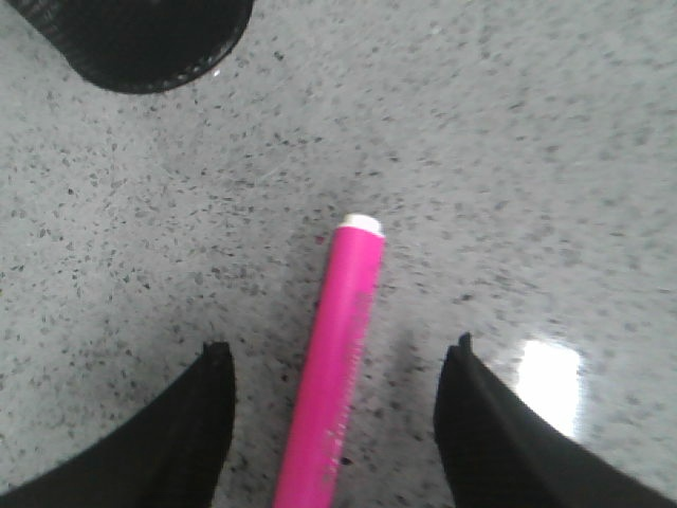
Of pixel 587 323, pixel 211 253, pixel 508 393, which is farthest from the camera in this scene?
pixel 211 253

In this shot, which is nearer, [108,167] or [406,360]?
[406,360]

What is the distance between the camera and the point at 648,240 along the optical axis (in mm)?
163

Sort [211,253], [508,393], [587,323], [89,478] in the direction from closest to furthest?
[89,478]
[508,393]
[587,323]
[211,253]

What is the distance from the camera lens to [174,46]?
187mm

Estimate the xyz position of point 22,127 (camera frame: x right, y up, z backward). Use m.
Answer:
(-0.123, 0.041, -0.204)

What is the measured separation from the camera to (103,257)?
0.184 meters

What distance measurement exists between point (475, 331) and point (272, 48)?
12.8 cm

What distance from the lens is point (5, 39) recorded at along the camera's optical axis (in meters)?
0.219

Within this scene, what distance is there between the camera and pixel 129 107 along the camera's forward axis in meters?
0.201

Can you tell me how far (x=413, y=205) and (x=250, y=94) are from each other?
75mm

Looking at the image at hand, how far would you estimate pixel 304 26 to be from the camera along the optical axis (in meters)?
0.202

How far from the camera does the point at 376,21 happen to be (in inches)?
7.80

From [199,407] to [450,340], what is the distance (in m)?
0.096

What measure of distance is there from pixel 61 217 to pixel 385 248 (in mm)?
118

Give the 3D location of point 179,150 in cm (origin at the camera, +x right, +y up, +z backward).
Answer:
(-5.9, 3.0, -19.3)

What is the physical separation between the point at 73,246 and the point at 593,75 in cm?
19.1

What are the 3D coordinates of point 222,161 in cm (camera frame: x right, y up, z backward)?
(-4.2, 2.6, -18.9)

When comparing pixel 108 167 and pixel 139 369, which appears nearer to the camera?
pixel 139 369

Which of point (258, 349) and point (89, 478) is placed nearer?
point (89, 478)

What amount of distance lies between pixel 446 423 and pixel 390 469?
2.25 inches

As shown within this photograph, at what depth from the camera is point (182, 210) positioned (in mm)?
186

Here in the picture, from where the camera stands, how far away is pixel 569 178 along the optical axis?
0.172 m
